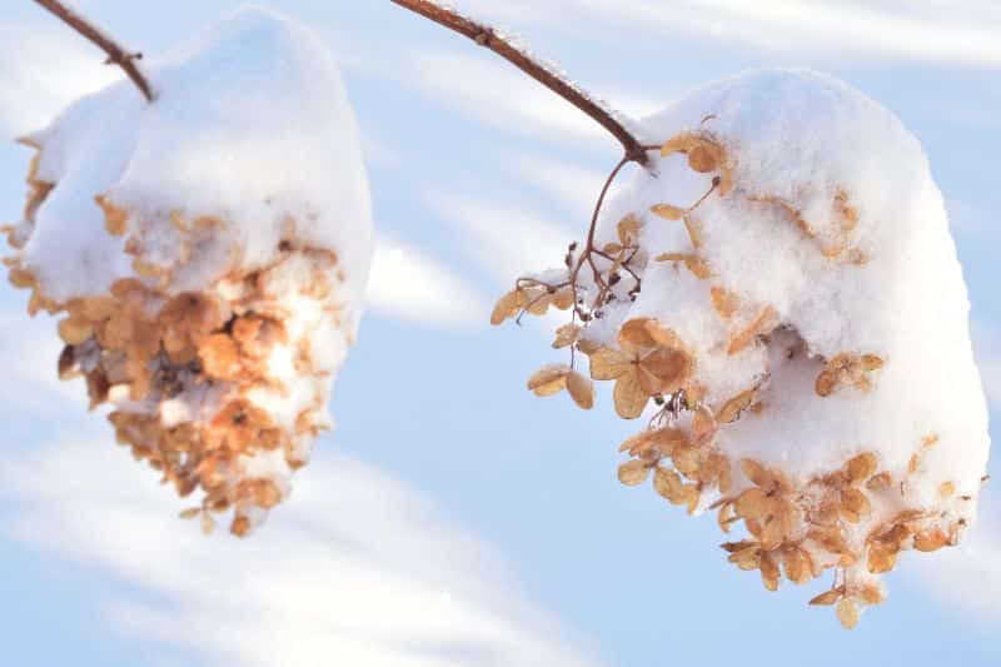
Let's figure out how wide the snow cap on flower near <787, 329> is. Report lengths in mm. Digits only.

126

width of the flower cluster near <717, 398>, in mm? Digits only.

101

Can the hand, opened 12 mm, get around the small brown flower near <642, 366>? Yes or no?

No

